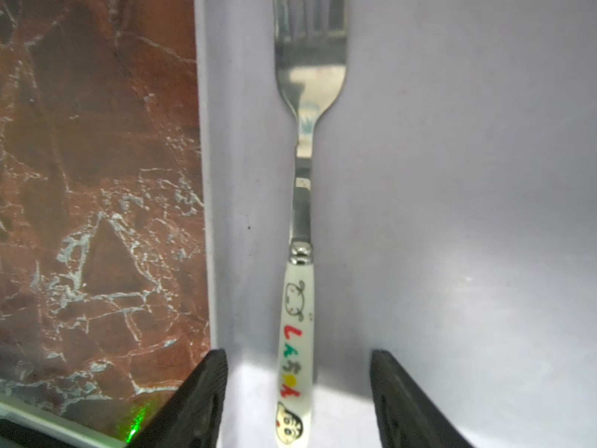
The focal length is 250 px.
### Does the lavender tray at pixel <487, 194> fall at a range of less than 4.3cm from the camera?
no

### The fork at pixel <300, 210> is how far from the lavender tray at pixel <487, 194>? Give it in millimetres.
59mm

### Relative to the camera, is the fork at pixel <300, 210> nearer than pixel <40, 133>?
yes

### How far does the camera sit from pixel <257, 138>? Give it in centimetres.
9.0cm

